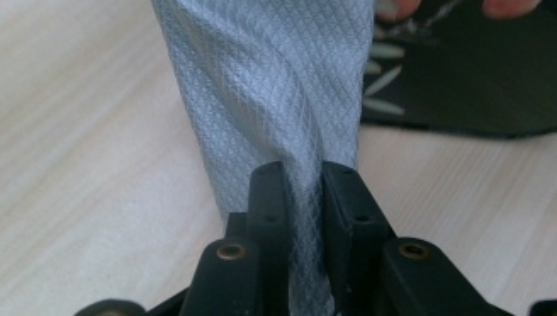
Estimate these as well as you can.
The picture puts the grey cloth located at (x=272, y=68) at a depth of 9.5cm.
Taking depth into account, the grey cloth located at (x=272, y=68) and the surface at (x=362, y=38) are 3.4cm apart.
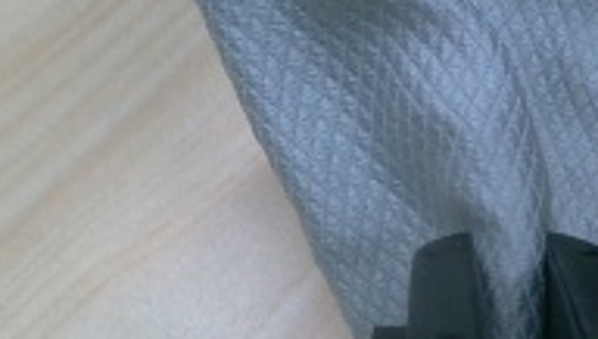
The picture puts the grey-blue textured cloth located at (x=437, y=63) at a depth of 9.3cm.
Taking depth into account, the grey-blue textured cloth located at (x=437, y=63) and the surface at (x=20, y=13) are 13.5cm apart.
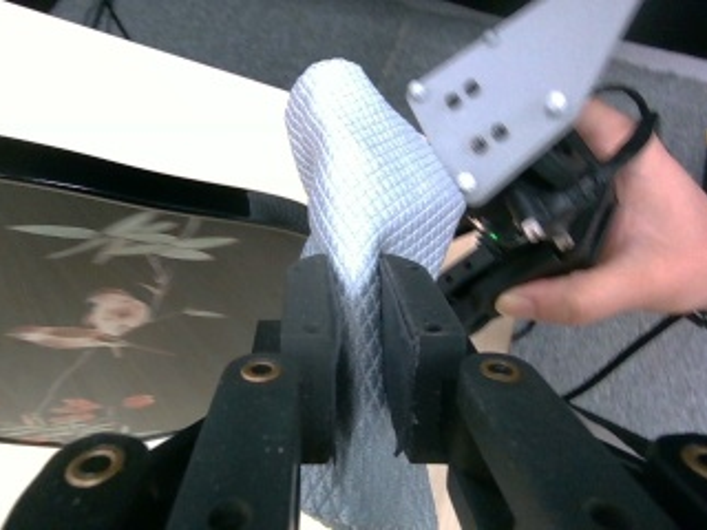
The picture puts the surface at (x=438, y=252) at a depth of 13.0cm.
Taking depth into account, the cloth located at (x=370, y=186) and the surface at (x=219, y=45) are 147.7cm apart.
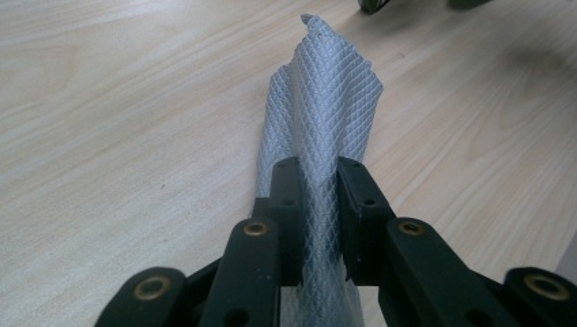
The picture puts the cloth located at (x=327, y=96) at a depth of 9.6cm.
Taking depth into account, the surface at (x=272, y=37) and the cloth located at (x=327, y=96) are 11.5cm apart.
